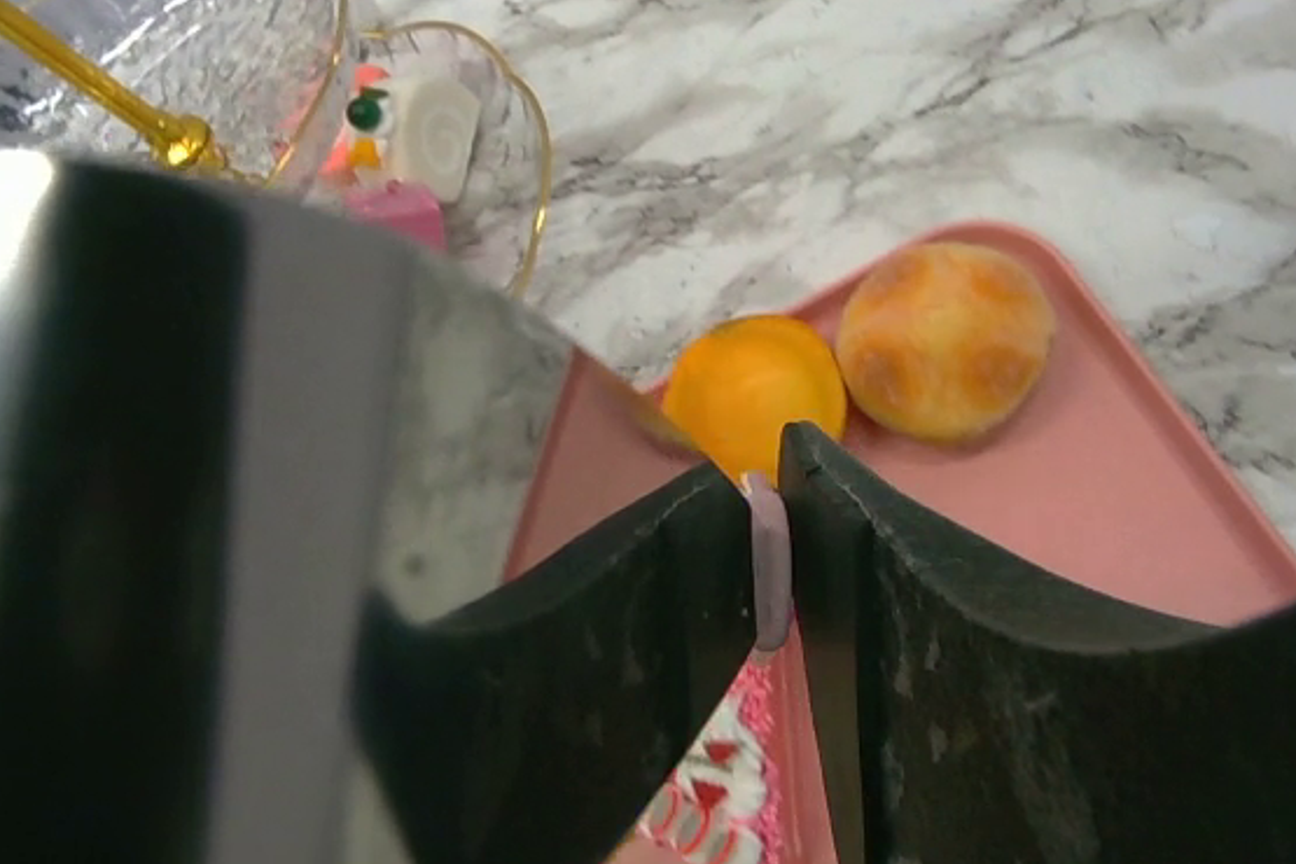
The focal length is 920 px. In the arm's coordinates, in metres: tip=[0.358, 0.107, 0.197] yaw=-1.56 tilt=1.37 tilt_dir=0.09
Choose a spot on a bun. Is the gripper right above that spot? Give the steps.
Bun: pixel (949, 321)
Spot straight below the gripper: (838, 626)
Gap right in the picture ≈ 0.053 m
Gap up in the picture ≈ 0.080 m
Picture right, in the arm's axes = (cos(yaw), sin(yaw)) = (cos(-1.56), sin(-1.56)) = (0.011, -1.000)
Picture up, in the arm's axes = (-sin(yaw), cos(yaw)) = (1.000, 0.011)
Move = gap right * picture right + gap up * picture up = 0.053 * (0.011, -1.000) + 0.080 * (1.000, 0.011) = (0.081, -0.052) m
New position = tip + move = (0.358, 0.107) + (0.081, -0.052) = (0.439, 0.055) m
Length of the move = sqrt(0.081^2 + (-0.052)^2) = 0.096 m
Lined up (within 0.02 m)? 0.096 >= 0.02, so no
